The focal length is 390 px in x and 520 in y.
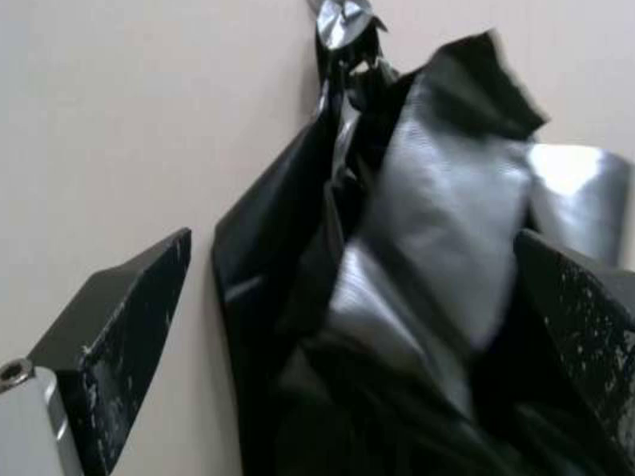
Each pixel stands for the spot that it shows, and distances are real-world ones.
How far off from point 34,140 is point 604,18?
26.82 inches

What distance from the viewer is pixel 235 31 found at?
0.981ft

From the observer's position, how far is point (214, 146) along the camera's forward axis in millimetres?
295

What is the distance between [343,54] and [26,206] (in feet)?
0.781

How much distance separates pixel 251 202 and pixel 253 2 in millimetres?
122

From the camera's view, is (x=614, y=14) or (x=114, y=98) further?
(x=614, y=14)

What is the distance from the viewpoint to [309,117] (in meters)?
0.329

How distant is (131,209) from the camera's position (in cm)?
27.1

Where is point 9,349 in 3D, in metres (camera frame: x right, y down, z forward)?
(-0.193, 0.052, 0.242)

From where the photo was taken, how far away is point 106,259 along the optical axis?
0.265m

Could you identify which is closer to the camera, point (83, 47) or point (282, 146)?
point (83, 47)

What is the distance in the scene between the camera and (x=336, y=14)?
0.317 metres

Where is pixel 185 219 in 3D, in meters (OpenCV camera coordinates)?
(-0.097, -0.010, 0.287)

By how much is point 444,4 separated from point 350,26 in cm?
14.6

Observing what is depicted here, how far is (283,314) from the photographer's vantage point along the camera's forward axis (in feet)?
0.953

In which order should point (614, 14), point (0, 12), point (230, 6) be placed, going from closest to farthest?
point (0, 12), point (230, 6), point (614, 14)

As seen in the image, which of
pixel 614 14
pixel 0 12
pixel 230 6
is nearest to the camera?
pixel 0 12

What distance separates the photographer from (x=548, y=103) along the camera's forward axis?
0.488 meters

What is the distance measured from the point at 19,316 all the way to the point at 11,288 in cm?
1.4

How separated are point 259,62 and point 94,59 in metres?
0.115

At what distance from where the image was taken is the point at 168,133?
28.0 cm

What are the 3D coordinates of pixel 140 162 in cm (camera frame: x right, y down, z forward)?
(-12.4, -4.0, 27.3)
